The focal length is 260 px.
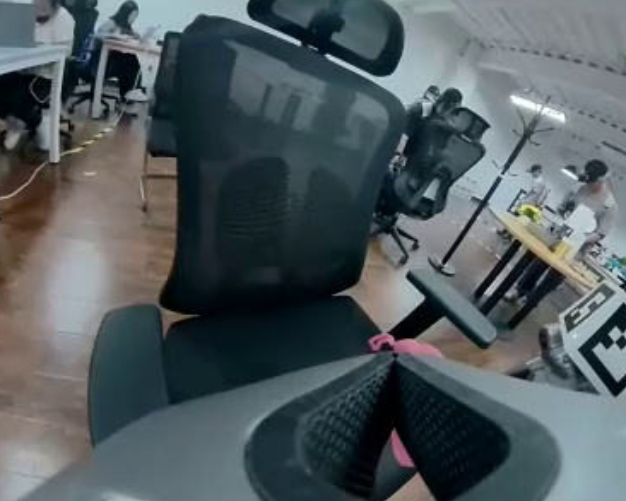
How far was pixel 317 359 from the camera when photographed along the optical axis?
1.689ft

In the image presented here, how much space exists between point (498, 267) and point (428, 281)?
1.601 meters

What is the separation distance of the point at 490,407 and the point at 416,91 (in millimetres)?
4122

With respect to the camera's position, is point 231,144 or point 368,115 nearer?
point 231,144

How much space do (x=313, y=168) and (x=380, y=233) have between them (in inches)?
67.24

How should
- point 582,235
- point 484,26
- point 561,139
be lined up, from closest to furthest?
1. point 582,235
2. point 484,26
3. point 561,139

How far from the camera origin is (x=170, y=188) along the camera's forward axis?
5.418 ft

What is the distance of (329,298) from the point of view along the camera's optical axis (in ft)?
2.197

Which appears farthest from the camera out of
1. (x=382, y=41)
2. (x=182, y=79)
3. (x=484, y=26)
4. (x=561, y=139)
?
(x=561, y=139)

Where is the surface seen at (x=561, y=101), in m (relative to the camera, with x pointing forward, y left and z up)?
(2.598, -4.014, 2.552)

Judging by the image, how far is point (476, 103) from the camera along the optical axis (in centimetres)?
337.4

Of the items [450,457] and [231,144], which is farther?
[231,144]

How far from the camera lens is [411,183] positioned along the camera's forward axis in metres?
1.556

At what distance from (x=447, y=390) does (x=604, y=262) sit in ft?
11.416

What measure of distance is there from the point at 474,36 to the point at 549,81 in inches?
57.08

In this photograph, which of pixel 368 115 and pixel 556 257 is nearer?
pixel 368 115

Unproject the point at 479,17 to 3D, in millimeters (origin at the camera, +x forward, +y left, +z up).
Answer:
(2124, -1959, 3086)

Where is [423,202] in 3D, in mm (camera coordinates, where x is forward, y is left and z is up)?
(1564, -714, 317)

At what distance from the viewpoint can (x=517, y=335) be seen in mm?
1475

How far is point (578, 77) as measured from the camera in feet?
5.235

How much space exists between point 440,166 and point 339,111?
1238mm

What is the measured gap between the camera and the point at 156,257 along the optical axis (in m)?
1.212

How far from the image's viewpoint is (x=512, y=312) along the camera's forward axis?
5.606 ft
